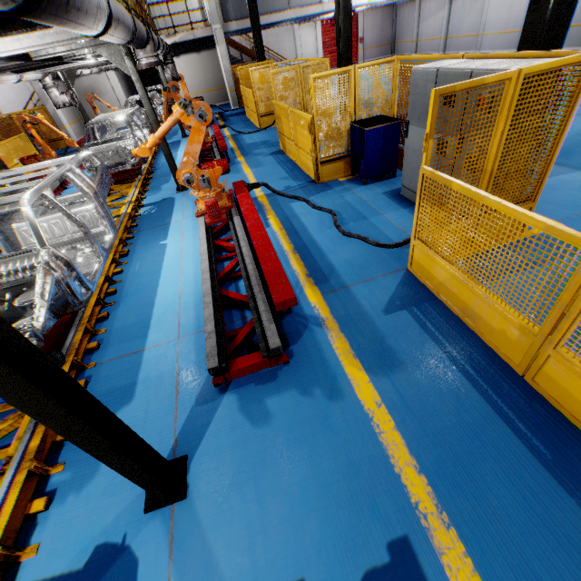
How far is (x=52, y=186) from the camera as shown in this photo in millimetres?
10031

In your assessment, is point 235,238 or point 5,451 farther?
point 235,238

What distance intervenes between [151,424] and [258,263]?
2.90m

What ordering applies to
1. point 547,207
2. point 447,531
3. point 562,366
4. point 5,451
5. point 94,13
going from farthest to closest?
1. point 547,207
2. point 5,451
3. point 94,13
4. point 562,366
5. point 447,531

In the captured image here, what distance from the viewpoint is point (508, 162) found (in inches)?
147

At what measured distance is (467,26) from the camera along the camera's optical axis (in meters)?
21.8

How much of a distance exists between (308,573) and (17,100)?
37.9 metres

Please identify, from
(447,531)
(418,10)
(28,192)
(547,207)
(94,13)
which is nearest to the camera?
(447,531)

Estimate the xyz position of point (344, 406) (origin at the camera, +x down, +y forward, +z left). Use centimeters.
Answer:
(117, 293, -54)

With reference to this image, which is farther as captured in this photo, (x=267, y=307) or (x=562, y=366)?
(x=267, y=307)

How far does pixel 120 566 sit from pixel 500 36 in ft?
99.0

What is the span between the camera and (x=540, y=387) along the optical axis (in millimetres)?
2707

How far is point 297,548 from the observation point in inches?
85.2

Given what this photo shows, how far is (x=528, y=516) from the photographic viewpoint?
6.88 ft

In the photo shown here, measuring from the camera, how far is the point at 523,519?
82.3 inches

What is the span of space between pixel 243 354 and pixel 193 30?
2128 centimetres

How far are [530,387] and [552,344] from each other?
22.9 inches

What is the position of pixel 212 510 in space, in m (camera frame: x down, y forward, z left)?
(1.84, 2.43, 0.65)

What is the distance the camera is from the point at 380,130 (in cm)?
617

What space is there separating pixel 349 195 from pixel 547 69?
3.75m

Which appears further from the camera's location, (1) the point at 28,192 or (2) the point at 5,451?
(1) the point at 28,192

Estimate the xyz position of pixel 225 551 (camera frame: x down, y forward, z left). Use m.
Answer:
(1.99, 2.22, 0.50)

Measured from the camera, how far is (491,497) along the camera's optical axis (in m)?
2.21
